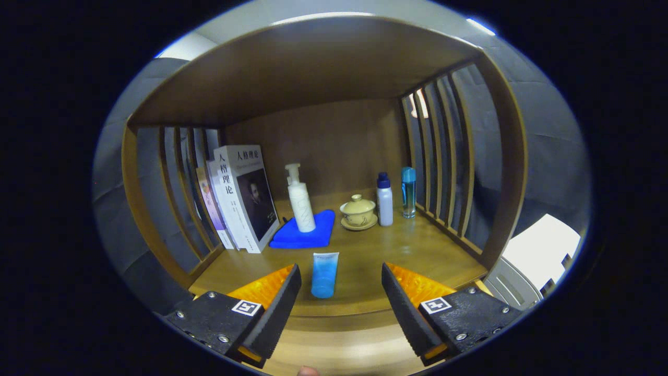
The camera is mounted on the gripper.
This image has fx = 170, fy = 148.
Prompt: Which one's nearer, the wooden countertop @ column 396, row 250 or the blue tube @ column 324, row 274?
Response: Out of the wooden countertop @ column 396, row 250 and the blue tube @ column 324, row 274, closest to the camera is the blue tube.

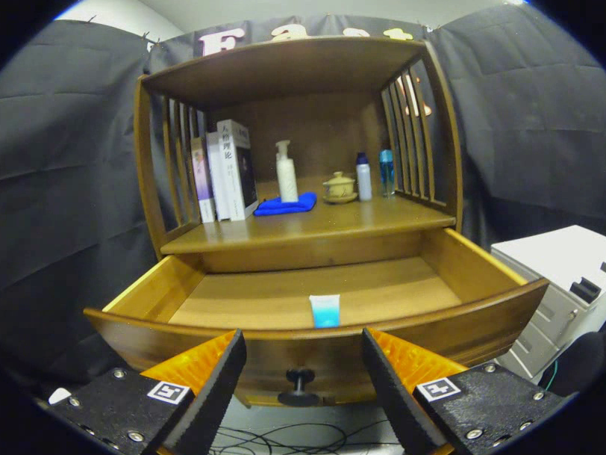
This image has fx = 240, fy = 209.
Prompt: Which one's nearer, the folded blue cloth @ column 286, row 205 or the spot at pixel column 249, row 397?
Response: Out of the folded blue cloth @ column 286, row 205 and the spot at pixel column 249, row 397, closest to the camera is the spot at pixel column 249, row 397.

